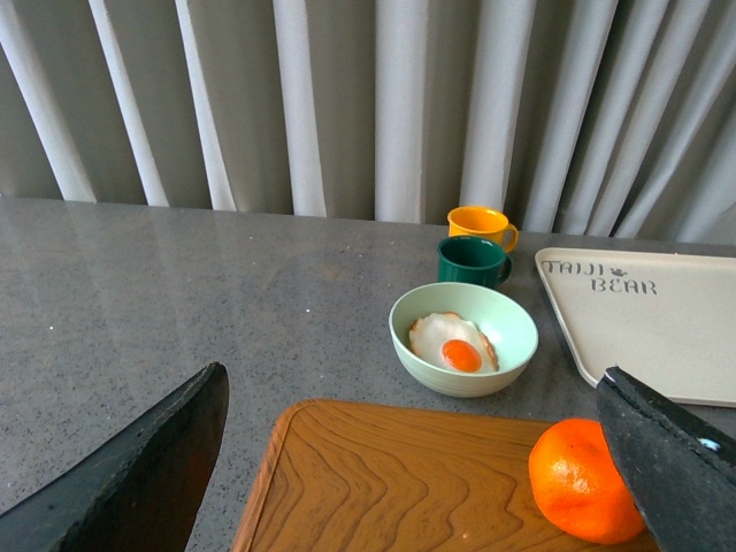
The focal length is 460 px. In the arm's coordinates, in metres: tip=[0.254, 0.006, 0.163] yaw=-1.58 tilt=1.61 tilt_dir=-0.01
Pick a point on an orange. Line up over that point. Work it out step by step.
Orange: at (582, 482)
Going straight down, the gripper lands: below the image
Gap right in the image ≈ 0.120 m
Gap up in the image ≈ 0.098 m
Image right, in the arm's axes = (cos(yaw), sin(yaw)) = (cos(-1.58), sin(-1.58)) = (-0.009, -1.000)
Image up, in the arm's axes = (-sin(yaw), cos(yaw)) = (1.000, -0.009)
Move = gap right × image right + gap up × image up = 0.120 × (-0.009, -1.000) + 0.098 × (1.000, -0.009) = (0.097, -0.121) m
Target = tip + move = (0.254, 0.006) + (0.097, -0.121) = (0.351, -0.115) m
Length of the move = √(0.097² + (-0.121)²) = 0.155 m
Lined up to begin with (within 0.02 m)? 0.155 ≥ 0.02, so no
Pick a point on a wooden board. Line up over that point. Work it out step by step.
Wooden board: at (391, 482)
Going straight down, the gripper lands: below the image
Gap right in the image ≈ 0.014 m
Gap up in the image ≈ 0.135 m
Image right, in the arm's axes = (cos(yaw), sin(yaw)) = (cos(-1.58), sin(-1.58)) = (-0.009, -1.000)
Image up, in the arm's axes = (-sin(yaw), cos(yaw)) = (1.000, -0.009)
Move = gap right × image right + gap up × image up = 0.014 × (-0.009, -1.000) + 0.135 × (1.000, -0.009) = (0.135, -0.015) m
Target = tip + move = (0.254, 0.006) + (0.135, -0.015) = (0.389, -0.009) m
Length of the move = √(0.135² + (-0.015)²) = 0.136 m
Lined up to begin with (within 0.02 m)? 0.136 ≥ 0.02, so no
